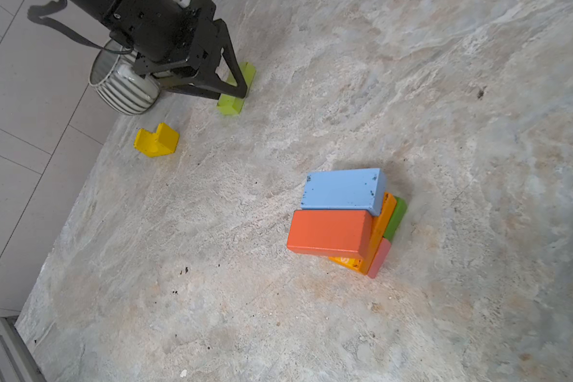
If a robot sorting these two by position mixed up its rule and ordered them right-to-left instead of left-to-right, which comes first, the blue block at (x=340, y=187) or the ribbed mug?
the blue block
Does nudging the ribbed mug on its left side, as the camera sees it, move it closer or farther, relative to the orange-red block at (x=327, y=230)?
closer
